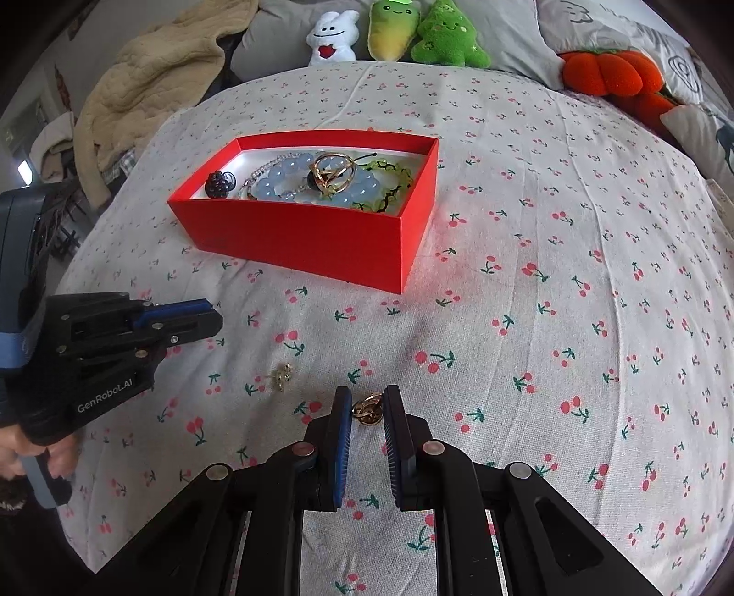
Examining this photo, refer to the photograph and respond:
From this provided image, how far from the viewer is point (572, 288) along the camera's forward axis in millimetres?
143

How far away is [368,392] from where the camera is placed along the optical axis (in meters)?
0.133

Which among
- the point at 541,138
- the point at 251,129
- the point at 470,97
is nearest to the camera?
the point at 541,138

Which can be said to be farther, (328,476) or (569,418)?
(569,418)

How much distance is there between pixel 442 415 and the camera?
4.78 inches

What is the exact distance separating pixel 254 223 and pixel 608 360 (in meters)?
0.222

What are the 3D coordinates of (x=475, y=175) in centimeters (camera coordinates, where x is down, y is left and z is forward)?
(-12.4, -9.0, 20.3)

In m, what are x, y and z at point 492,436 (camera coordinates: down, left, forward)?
(0.052, -0.057, 0.114)

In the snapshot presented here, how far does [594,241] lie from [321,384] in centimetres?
22.1

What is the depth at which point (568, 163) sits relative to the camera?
0.217 meters

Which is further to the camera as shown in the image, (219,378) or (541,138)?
(541,138)

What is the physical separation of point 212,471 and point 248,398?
0.264ft

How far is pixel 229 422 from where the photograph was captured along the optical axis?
0.131m

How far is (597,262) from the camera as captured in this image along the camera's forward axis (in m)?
0.151

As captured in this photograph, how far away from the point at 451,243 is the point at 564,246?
87 mm

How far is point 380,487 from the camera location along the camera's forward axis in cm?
10.5

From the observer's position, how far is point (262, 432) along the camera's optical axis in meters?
0.127
